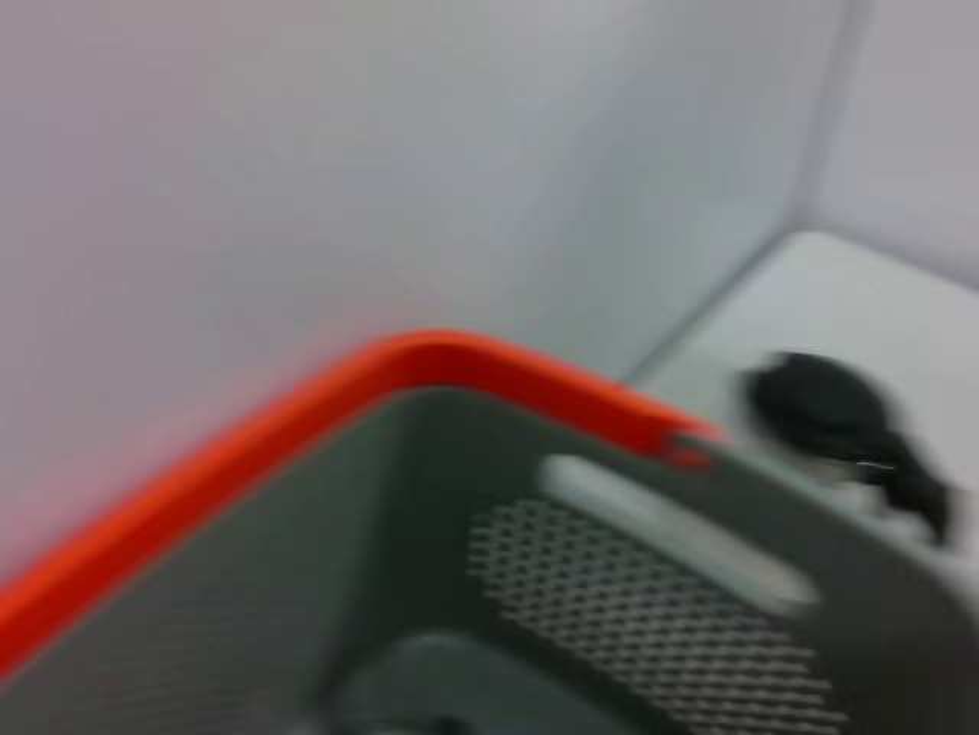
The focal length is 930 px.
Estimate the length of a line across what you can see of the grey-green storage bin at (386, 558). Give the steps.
Physical span ≈ 26.3 cm
Edge pixels: (81, 533), (883, 533)
Apparent span = 883 − 81 = 802 px
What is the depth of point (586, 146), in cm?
47.6
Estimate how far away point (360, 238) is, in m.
0.359
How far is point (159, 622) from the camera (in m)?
0.331
